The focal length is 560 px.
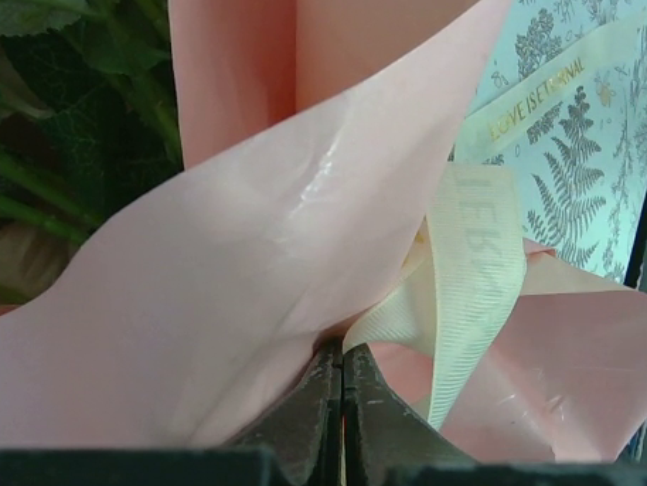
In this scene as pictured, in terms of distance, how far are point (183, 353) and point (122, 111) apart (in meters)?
0.07

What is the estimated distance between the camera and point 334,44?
114 millimetres

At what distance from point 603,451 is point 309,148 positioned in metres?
0.20

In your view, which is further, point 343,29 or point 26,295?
point 26,295

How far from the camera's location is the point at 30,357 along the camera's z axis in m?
0.12

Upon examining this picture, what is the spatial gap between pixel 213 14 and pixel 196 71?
0.037 feet

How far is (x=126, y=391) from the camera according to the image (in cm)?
11.7

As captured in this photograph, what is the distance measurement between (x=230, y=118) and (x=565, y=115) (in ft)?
0.91

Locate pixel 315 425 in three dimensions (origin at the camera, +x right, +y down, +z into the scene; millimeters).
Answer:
(-1, 29, 85)

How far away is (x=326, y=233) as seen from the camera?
0.11 m

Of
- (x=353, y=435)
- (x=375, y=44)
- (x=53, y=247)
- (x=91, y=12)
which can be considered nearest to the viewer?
(x=353, y=435)

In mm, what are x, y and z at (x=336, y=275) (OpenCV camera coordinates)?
(3, 7, 117)

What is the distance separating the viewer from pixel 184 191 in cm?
9.6

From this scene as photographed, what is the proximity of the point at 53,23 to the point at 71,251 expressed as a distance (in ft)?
0.19

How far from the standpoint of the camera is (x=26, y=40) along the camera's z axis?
13.3 centimetres

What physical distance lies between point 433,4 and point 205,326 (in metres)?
0.07

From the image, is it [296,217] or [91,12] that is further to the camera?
[91,12]

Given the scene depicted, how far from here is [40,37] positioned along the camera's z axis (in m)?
0.13

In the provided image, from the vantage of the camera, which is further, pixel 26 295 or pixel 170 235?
pixel 26 295

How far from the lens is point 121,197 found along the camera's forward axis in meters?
0.16

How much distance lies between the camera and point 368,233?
114mm

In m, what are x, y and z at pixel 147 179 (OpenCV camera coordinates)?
(-0.049, -0.018, 0.160)

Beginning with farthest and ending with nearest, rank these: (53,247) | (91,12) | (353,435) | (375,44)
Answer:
(53,247) → (91,12) → (375,44) → (353,435)
